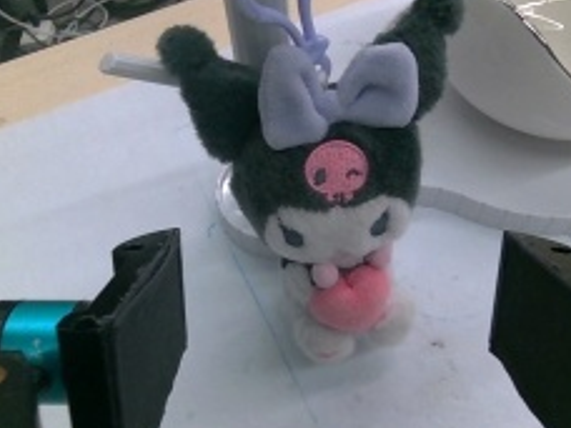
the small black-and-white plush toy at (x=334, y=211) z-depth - 16.9 centimetres
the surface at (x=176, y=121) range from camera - 30.1 centimetres
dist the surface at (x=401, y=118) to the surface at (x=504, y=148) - 11.9 centimetres
